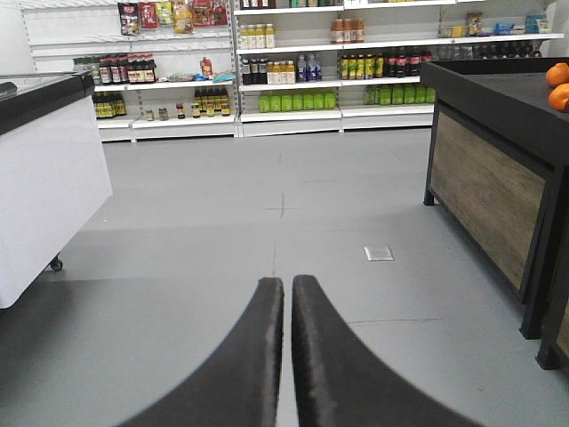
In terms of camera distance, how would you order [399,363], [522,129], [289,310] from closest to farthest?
[522,129] → [399,363] → [289,310]

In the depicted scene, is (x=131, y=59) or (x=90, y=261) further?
(x=131, y=59)

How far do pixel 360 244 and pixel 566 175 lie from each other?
102.6 centimetres

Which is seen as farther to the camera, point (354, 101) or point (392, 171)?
point (354, 101)

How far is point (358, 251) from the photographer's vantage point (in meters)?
2.02

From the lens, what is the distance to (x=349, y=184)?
278.7 centimetres

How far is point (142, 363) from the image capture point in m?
1.43

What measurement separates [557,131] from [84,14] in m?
4.03

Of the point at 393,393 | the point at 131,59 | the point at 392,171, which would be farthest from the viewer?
the point at 131,59

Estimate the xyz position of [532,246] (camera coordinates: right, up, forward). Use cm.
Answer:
(77.5, -14.4, 137.9)

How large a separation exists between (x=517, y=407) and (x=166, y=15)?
3.85 meters

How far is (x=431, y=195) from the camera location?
243.3cm

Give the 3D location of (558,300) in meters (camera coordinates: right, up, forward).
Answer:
(0.784, -0.284, 1.264)

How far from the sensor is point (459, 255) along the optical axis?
1.94m

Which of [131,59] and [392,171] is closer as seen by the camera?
[392,171]

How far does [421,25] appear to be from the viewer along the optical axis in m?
3.97

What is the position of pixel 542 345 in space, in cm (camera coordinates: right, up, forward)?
(77.2, -43.2, 132.1)

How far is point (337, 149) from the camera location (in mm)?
3483

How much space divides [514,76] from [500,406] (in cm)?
144.9

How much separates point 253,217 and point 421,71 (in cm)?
114.3

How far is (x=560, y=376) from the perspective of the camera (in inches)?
50.70

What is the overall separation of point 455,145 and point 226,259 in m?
1.15

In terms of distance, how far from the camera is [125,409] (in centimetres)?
127.0
